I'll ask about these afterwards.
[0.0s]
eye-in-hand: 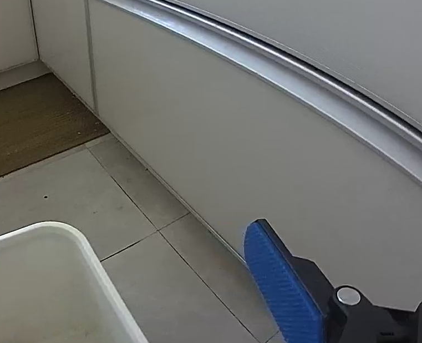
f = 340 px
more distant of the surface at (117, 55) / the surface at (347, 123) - the surface at (117, 55)
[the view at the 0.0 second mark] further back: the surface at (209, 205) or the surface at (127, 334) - the surface at (209, 205)
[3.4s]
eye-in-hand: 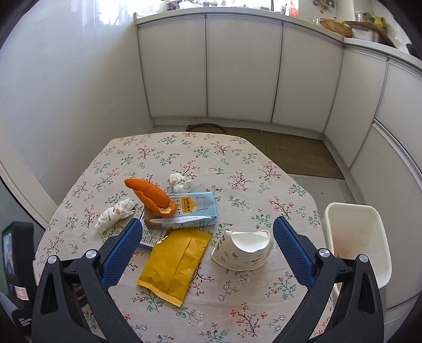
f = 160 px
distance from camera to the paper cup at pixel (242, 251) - 162 mm
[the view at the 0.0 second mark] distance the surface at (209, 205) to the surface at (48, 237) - 273 mm
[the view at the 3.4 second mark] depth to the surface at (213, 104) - 910 mm
